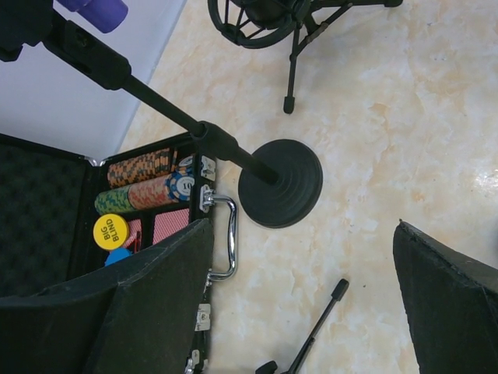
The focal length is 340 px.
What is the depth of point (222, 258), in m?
0.417
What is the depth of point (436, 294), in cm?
9.9
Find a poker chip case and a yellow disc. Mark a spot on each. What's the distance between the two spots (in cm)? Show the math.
Poker chip case: pixel (36, 185), depth ≈ 46.7 cm
Yellow disc: pixel (111, 227), depth ≈ 47.1 cm
Offset across the image ≈ 12.1 cm
Depth offset = 47.1 − 46.7 = 0.4 cm
Distance = √(offset across the image² + depth offset²) = √(12.1² + 0.4²) = 12.1 cm
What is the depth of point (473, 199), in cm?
31.6
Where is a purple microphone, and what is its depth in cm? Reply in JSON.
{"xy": [103, 19], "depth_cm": 21.0}
